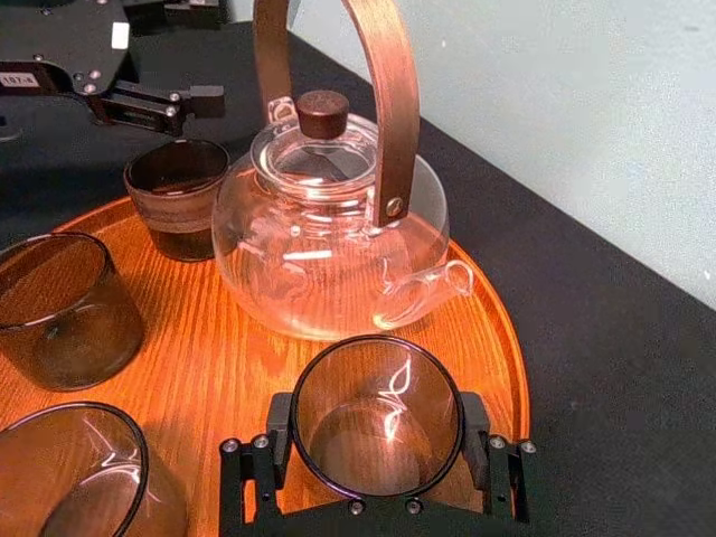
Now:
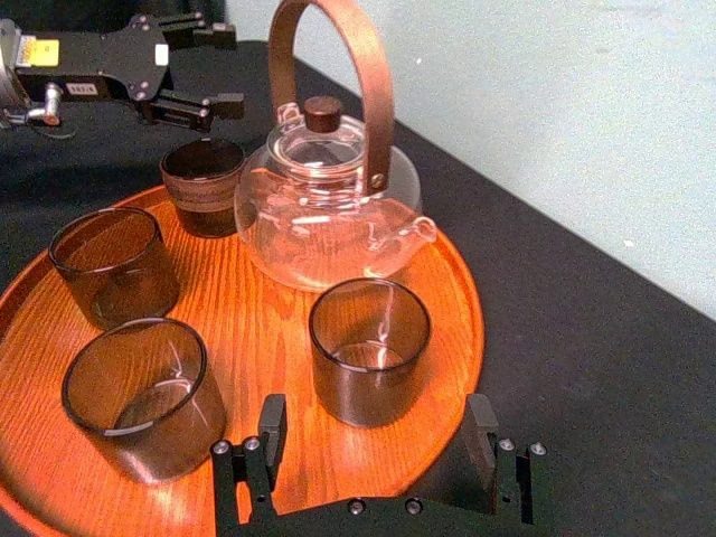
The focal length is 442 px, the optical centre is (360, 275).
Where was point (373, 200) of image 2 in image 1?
[387, 230]
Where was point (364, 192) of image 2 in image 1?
[376, 222]
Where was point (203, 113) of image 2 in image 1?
[170, 112]
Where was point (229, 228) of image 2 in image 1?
[212, 251]
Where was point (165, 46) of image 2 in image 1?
[124, 25]
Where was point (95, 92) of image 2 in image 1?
[35, 83]
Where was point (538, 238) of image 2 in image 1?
[589, 265]
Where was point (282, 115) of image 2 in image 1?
[273, 113]
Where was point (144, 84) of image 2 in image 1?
[95, 74]
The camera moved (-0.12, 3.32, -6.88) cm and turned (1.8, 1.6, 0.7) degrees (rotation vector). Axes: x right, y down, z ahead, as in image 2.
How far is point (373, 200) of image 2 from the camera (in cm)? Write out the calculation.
In image 1: (387, 230)
Lens distortion: small
Corrected for the turn = (387, 230) rotated by (-1.8, -1.6, -0.7) degrees = (374, 244)
Shift in y = 244 - 200 = 44 px
Pixels from centre = 244 - 275 = -31 px
Depth = (focal length * move down - pixels from centre * move ahead) / shift = (442 * 3.32 - (-31) * (-6.88)) / 44 = (1467.44 - 213.28) / 44 = 1254.16 / 44 = 28.5 cm
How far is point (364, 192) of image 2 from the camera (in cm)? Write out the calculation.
In image 1: (376, 222)
Lens distortion: small
Corrected for the turn = (376, 222) rotated by (-1.8, -1.6, -0.7) degrees = (363, 236)
Shift in y = 236 - 192 = 44 px
Pixels from centre = 236 - 275 = -39 px
Depth = (focal length * move down - pixels from centre * move ahead) / shift = (442 * 3.32 - (-39) * (-6.88)) / 44 = (1467.44 - 268.32) / 44 = 1199.12 / 44 = 27.3 cm
